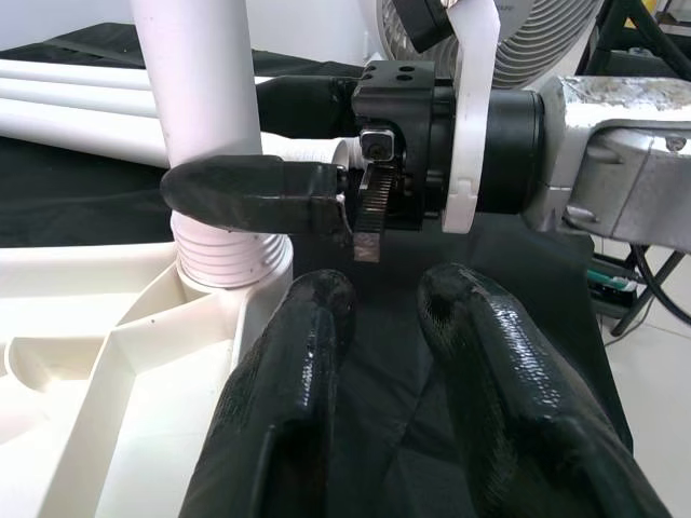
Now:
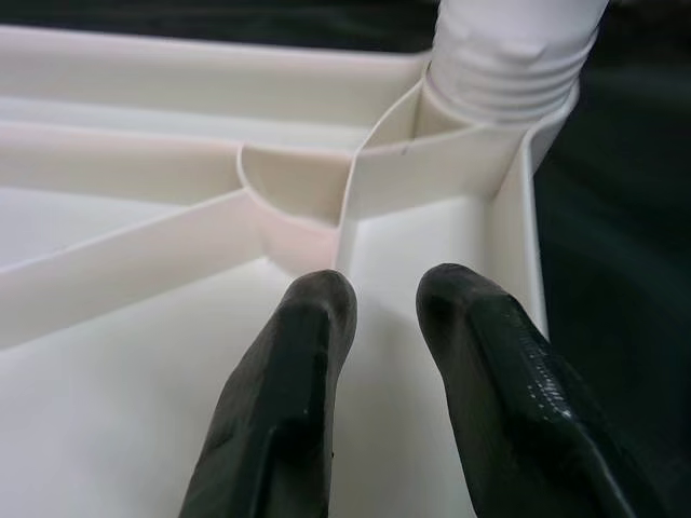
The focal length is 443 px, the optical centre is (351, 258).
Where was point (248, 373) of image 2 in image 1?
on the gripper
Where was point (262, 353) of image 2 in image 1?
on the gripper
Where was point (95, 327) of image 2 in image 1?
out of view
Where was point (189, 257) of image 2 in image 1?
out of view
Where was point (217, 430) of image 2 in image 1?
on the gripper
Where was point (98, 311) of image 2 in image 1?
out of view
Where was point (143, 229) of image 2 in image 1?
out of view
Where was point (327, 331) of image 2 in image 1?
on the gripper
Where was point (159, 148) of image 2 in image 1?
out of view
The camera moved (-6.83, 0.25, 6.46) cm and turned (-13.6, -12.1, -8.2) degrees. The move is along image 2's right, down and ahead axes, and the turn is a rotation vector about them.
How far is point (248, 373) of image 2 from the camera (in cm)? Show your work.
Same point in image 1: it moves with the camera, so can't triangulate
Depth by eye ~ 6.5 cm
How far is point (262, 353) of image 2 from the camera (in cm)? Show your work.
Same point in image 1: it moves with the camera, so can't triangulate
Depth by eye ~ 6.7 cm
